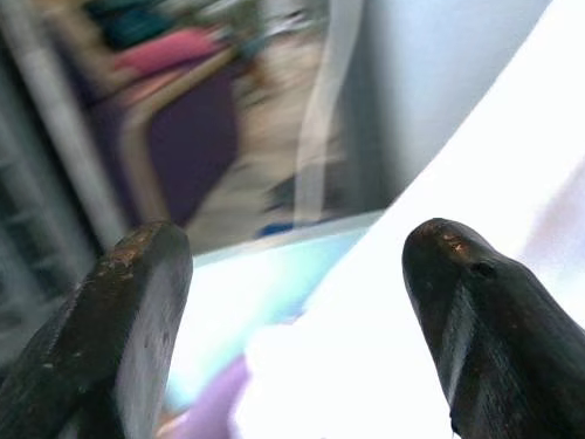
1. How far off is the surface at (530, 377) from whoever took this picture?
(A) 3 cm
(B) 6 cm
(B) 6 cm
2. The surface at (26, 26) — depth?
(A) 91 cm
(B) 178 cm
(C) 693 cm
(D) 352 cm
(A) 91 cm
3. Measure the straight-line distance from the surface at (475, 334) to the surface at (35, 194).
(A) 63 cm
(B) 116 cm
(B) 116 cm
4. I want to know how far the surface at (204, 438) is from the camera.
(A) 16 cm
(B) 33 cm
(B) 33 cm
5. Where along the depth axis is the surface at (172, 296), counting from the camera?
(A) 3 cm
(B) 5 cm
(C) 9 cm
(C) 9 cm
